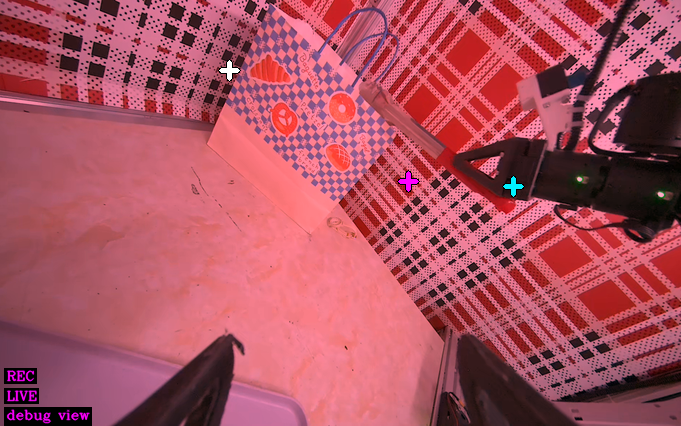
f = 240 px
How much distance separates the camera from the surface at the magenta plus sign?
I'd say 678 mm.
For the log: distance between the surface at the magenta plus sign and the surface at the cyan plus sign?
The distance is about 398 mm.
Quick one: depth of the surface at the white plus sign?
Depth: 541 mm.
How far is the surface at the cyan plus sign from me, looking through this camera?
The surface at the cyan plus sign sits about 284 mm away.
